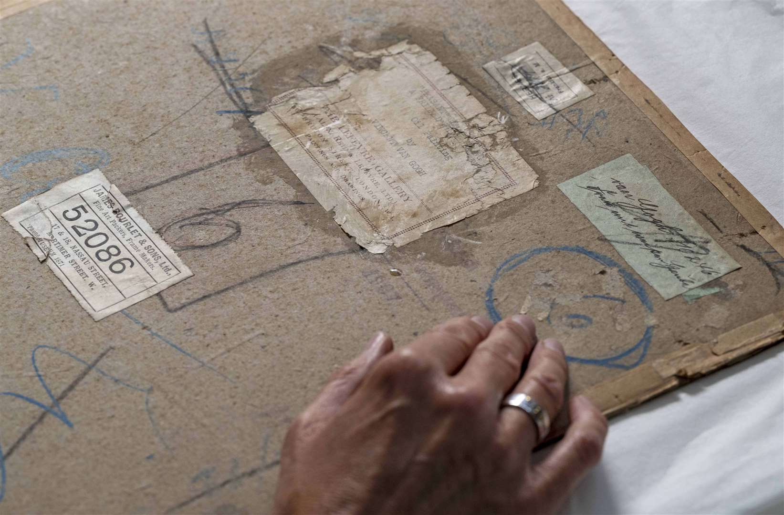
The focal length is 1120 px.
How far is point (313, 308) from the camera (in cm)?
46.5
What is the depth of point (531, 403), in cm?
41.6
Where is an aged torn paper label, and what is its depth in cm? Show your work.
Location: (393, 147)
Edges: (255, 117), (537, 182)
Size in the image = √((537 - 255)² + (182 - 117)²) = 289 px
Real size ≈ 13.2 cm
Depth = focal length · real size / size in the image = 1120 · 13.2 / 289 = 51.2 cm
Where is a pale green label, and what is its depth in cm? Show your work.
Location: (647, 226)
Edges: (585, 172), (712, 279)
Size in the image = √((712 - 585)² + (279 - 172)²) = 166 px
Real size ≈ 7.1 cm
Depth = focal length · real size / size in the image = 1120 · 7.1 / 166 = 47.9 cm
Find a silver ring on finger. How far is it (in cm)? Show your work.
Location: (531, 412)
Edges: (511, 394), (548, 431)
Size in the image = √((548 - 511)² + (431 - 394)²) = 52 px
Real size ≈ 2.0 cm
Depth = focal length · real size / size in the image = 1120 · 2.0 / 52 = 43.1 cm
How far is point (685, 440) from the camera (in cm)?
44.2
